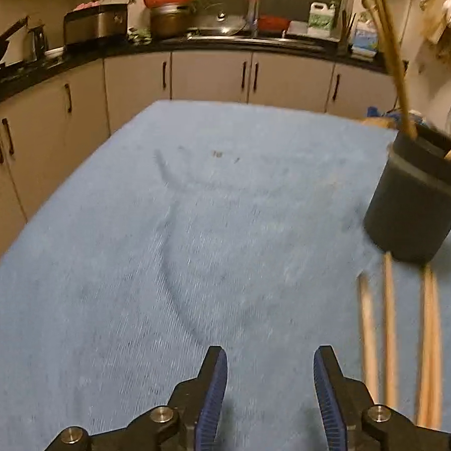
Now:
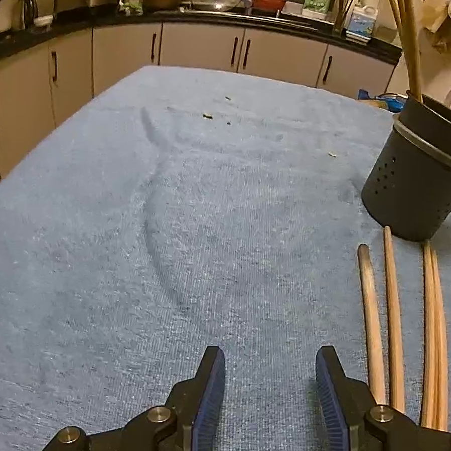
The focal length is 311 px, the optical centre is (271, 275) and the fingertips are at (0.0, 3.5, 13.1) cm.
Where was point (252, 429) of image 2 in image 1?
[258, 441]
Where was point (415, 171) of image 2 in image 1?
[410, 198]
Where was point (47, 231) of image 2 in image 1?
[73, 271]
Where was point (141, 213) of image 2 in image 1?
[159, 252]
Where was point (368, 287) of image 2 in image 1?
[366, 314]
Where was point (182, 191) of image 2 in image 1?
[196, 230]
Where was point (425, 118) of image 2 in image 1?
[416, 147]
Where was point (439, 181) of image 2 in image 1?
[434, 206]
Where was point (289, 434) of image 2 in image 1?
[290, 445]
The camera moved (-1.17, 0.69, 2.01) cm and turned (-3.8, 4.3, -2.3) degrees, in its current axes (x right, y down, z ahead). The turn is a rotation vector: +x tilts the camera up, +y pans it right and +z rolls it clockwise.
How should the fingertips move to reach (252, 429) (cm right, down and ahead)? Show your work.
Same point in image 1: (258, 441)
Lens distortion: noticeable, but triangulation still works here
Corrected for the turn = (258, 441) rotated by (3.8, -4.3, 2.3) degrees = (229, 415)
Parallax in x = 229 - 252 = -23 px
Pixels from centre = 229 - 271 = -42 px
Depth = (focal length * move right - pixels from centre * move ahead) / parallax = (311 * (-1.17) - (-42) * 2.01) / (-23) = (-363.87 - (-84.42)) / (-23) = -279.45 / (-23) = 12.2 cm
Right of the camera ~ -0.8 cm
Down from the camera ~ 6.7 cm
Offset = (right, down, depth) - fingertips = (-0.8, 6.7, 12.2) - (0.0, 3.5, 13.1) = (-0.8, 3.2, -0.9) cm
If I closed now, would that point be between the fingertips? no
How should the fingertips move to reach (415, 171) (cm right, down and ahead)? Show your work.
Same point in image 1: (410, 198)
Lens distortion: too large to triangulate
Depth by eye ~ 19.4 cm
Right of the camera ~ 10.2 cm
Down from the camera ~ -7.3 cm
Offset = (right, down, depth) - fingertips = (10.2, -7.3, 19.4) - (0.0, 3.5, 13.1) = (10.2, -10.8, 6.3) cm
If I closed now, would that point be between the fingertips? no
